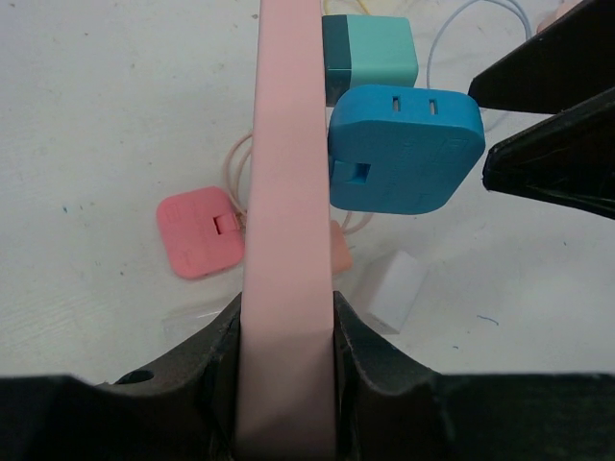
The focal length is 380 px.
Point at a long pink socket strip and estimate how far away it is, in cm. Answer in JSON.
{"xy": [286, 383], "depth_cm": 9.9}
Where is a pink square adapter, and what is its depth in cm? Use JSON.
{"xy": [199, 228], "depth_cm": 28.1}
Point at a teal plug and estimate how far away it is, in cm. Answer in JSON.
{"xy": [368, 48], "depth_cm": 17.3}
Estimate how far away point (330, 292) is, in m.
0.110
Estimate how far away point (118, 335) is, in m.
0.262
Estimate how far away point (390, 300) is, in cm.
26.7
